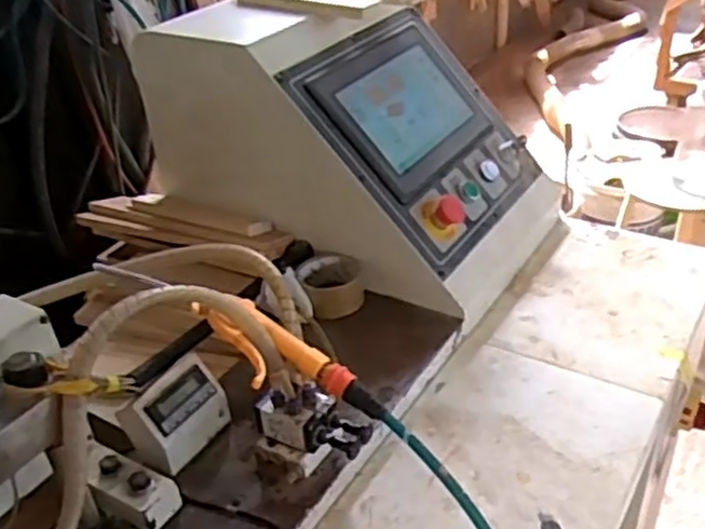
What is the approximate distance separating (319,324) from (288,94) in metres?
0.270

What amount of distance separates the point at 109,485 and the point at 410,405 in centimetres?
31.5

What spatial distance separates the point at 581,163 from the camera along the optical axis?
2.169 meters

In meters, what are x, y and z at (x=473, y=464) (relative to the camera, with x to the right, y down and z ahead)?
(0.122, 0.201, 0.739)

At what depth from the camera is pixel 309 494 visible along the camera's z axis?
2.266ft

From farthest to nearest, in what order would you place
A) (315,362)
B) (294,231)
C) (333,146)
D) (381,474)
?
1. (294,231)
2. (333,146)
3. (381,474)
4. (315,362)

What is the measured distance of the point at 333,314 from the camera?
0.910m

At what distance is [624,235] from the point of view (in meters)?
1.077

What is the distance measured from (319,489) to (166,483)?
140 millimetres

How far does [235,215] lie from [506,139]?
1.314 ft

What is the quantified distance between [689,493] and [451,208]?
1066mm

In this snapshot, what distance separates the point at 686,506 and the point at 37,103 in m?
1.578

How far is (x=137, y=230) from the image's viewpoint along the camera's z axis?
1.049 m

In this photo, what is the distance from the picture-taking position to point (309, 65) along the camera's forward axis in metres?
0.928

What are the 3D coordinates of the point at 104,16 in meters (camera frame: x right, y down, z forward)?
(-0.486, -0.484, 1.512)

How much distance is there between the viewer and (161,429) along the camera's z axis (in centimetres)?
70.3

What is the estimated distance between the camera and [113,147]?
1.622 m

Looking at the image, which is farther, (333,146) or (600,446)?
(333,146)

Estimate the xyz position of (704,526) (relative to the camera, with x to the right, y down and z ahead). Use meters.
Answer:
(0.739, 0.549, 1.520)

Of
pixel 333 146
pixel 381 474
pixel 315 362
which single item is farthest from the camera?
pixel 333 146

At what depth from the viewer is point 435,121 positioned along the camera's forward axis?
3.341 feet

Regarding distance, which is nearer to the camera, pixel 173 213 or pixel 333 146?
pixel 333 146
